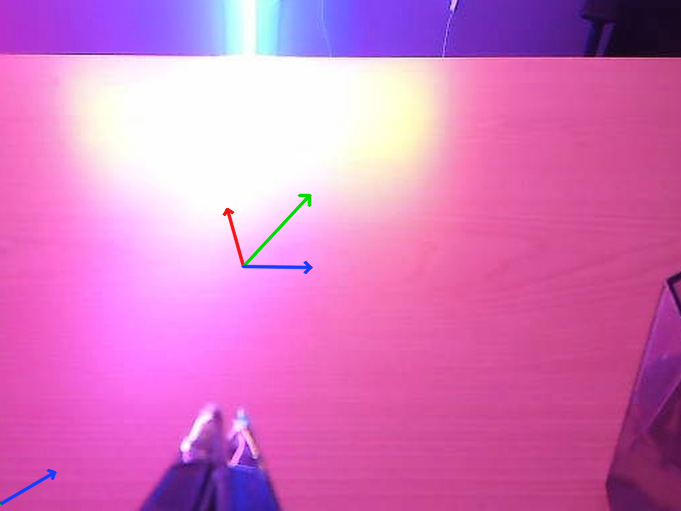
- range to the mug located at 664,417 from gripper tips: 0.164 meters
